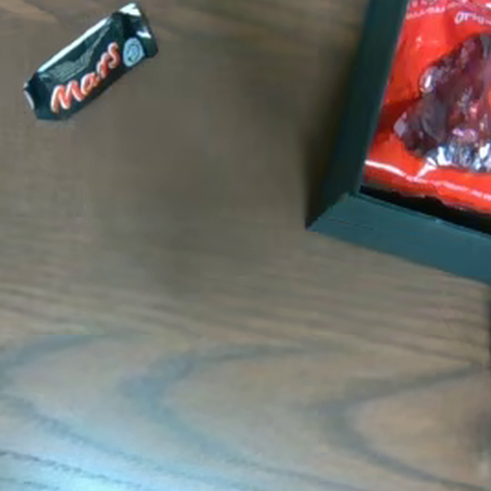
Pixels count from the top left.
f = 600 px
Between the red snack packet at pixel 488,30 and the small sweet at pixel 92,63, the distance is 22 cm.
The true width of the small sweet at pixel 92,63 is 3 cm.
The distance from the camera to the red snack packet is 33 cm.
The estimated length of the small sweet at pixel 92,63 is 8 cm.
